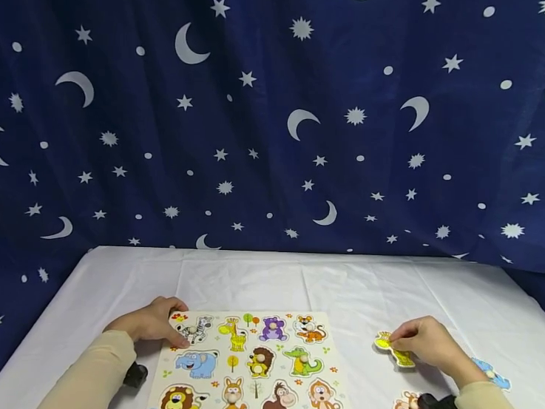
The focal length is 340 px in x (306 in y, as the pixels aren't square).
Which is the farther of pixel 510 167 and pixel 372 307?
pixel 372 307

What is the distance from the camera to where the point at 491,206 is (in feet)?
2.153

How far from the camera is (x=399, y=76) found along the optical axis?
55.7 centimetres

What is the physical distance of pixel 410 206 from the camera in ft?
2.380

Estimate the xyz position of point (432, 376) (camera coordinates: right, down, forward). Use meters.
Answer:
(0.263, 0.313, 0.560)

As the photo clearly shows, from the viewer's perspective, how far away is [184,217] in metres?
0.760

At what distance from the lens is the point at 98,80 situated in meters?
0.583

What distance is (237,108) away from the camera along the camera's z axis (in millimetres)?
617

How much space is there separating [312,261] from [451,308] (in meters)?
0.308

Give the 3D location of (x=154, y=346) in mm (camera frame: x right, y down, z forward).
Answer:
(-198, 262, 564)

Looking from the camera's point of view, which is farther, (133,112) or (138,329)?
(133,112)

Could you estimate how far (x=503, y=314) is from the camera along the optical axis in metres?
0.692

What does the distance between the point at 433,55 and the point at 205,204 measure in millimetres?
519

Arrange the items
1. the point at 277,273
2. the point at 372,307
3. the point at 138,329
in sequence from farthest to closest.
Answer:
1. the point at 277,273
2. the point at 372,307
3. the point at 138,329

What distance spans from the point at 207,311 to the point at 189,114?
0.408 metres

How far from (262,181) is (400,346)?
41.7 cm

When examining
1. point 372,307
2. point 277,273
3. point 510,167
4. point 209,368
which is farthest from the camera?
point 277,273

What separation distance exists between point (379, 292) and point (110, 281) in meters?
0.566

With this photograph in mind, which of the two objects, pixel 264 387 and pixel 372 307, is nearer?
pixel 264 387

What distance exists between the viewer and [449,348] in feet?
1.626

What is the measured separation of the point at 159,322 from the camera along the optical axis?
541mm

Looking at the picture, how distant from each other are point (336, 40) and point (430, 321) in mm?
508

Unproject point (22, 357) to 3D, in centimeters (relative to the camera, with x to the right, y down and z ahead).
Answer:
(-39.9, 27.0, 53.6)
